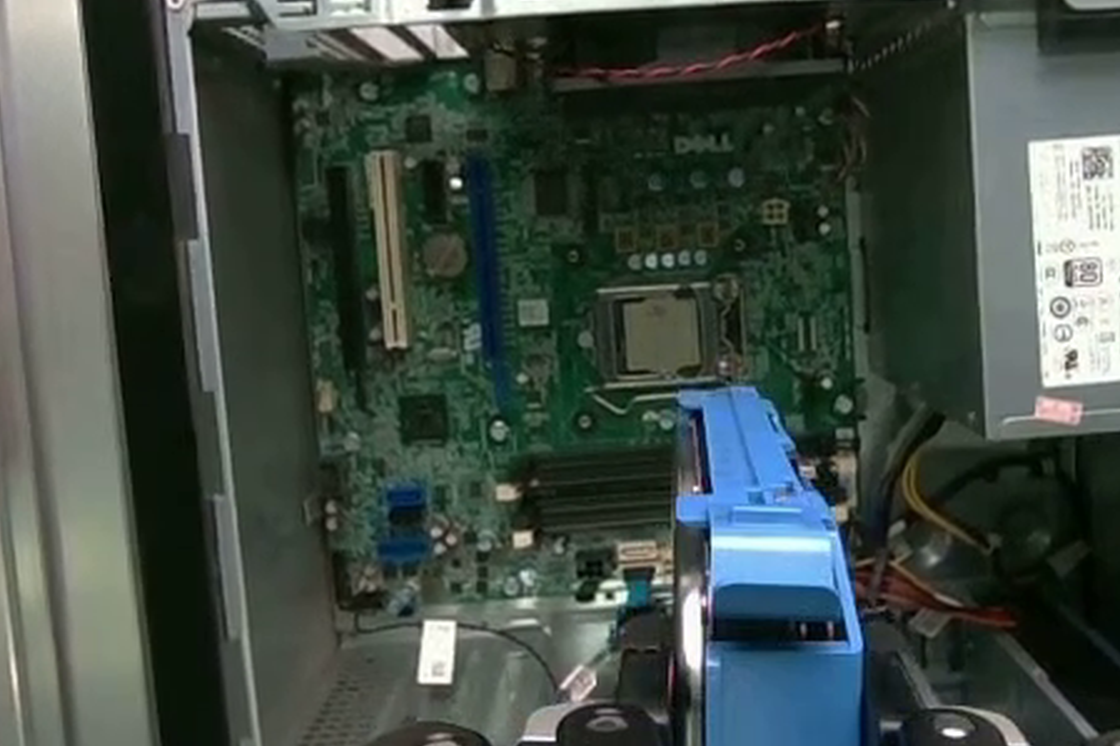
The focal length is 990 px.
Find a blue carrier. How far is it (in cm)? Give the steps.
Pixel: (769, 669)
Edges: (706, 622), (857, 609)
Size in the image = √((857 − 706)² + (622 − 609)²) = 152 px
Actual size ≈ 2.1 cm
Distance from the camera = focal length × actual size ÷ size in the image = 990 × 2.1 ÷ 152 = 13.7 cm
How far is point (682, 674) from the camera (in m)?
0.14
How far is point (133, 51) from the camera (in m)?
0.28
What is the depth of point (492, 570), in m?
0.45
